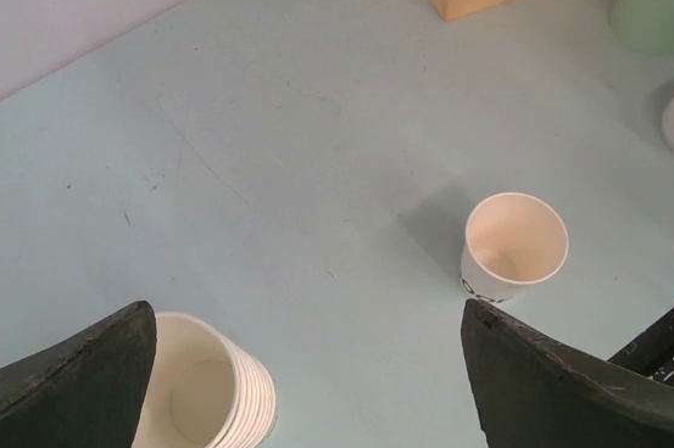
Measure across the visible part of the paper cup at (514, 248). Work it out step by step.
Real size ≈ 9.3 cm
Edge pixels: (514, 192), (514, 295)
Size in the image = 295 − 192 = 103 px
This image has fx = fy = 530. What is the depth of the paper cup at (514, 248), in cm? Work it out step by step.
Depth = focal length × real size ÷ size in the image = 530 × 9.3 ÷ 103 = 47.9 cm
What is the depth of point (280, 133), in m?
0.649
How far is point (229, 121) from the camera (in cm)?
66.2
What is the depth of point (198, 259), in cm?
59.1
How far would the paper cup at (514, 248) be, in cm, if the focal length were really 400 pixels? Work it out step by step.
Depth = focal length × real size ÷ size in the image = 400 × 9.3 ÷ 103 = 36.1 cm
